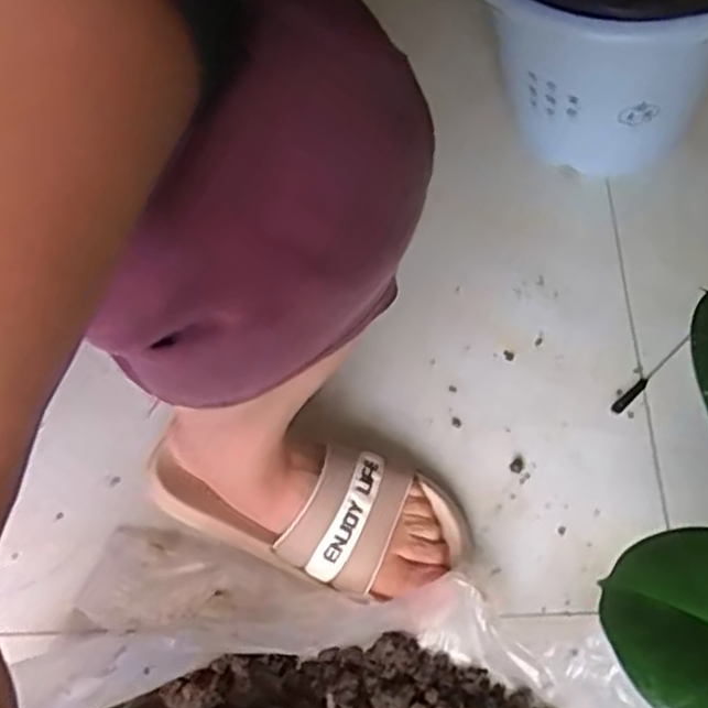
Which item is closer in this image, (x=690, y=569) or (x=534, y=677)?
(x=690, y=569)

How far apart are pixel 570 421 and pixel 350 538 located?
0.205m

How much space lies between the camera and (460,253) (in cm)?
73.2

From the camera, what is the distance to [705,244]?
71.0cm

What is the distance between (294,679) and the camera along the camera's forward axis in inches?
22.26

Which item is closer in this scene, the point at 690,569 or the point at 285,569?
the point at 690,569

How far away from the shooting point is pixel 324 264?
232mm

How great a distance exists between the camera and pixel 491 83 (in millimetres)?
757

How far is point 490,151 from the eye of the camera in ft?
2.547

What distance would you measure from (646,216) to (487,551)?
358 millimetres

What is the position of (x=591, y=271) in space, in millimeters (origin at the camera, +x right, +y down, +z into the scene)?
(218, -76, 720)

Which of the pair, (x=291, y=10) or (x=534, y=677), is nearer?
(x=291, y=10)

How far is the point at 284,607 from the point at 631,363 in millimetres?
339

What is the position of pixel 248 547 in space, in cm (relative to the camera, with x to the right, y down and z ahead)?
(-7.6, 14.3, 60.9)

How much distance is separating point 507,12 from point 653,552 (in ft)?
1.449

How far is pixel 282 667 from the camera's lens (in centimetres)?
57.0

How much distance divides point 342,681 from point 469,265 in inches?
14.41

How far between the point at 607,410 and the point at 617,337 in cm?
7.3

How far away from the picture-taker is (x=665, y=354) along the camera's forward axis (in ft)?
2.171

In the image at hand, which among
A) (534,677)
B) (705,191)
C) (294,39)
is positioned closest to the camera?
(294,39)

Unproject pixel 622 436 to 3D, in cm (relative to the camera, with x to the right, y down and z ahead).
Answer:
(21.7, 6.7, 63.3)

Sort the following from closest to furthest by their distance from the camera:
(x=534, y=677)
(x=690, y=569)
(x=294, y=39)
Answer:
(x=294, y=39) < (x=690, y=569) < (x=534, y=677)

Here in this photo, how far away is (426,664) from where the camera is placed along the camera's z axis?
557mm
